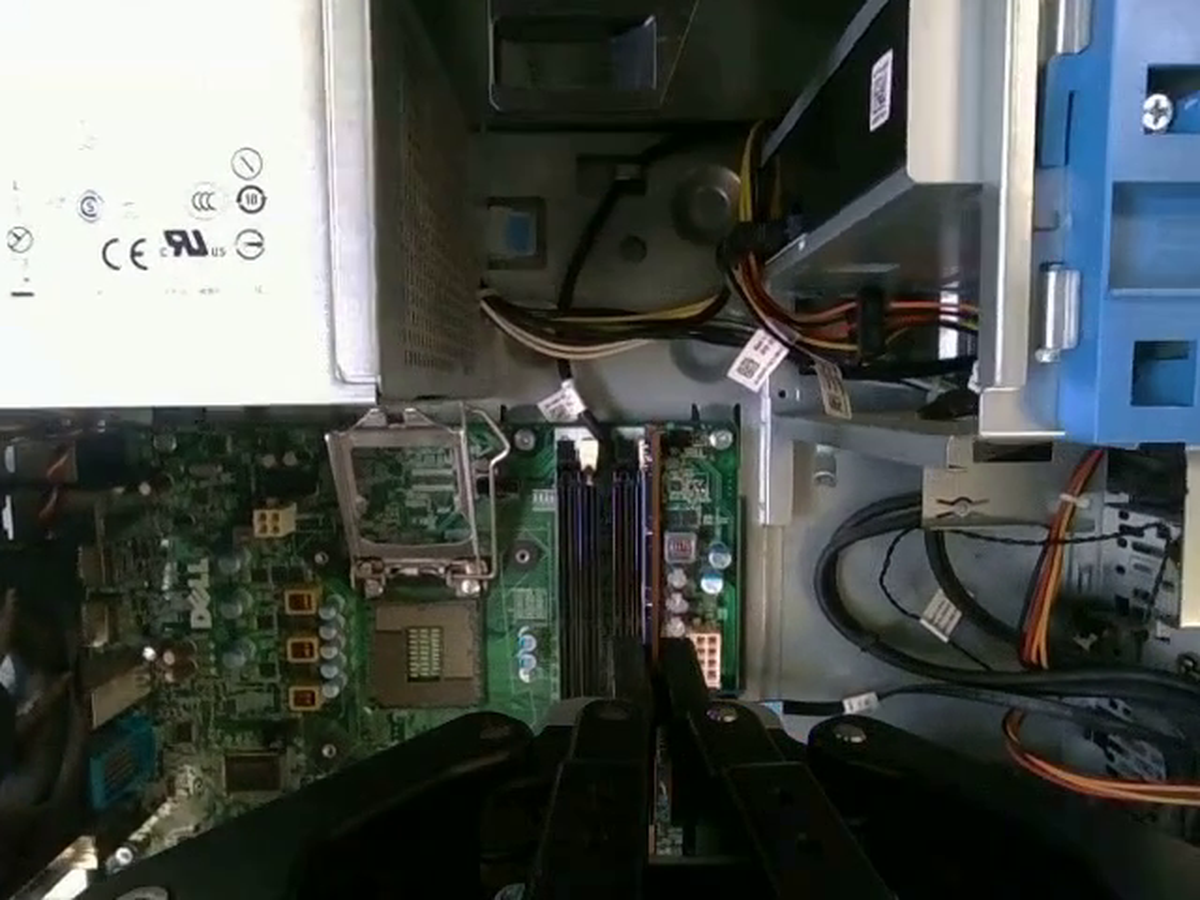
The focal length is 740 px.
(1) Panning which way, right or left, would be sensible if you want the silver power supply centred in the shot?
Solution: left
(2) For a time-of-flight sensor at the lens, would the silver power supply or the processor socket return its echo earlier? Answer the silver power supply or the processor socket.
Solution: the silver power supply
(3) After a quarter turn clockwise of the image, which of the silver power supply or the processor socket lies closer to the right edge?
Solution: the silver power supply
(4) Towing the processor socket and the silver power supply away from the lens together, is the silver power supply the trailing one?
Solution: yes
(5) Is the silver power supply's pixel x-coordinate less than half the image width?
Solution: yes
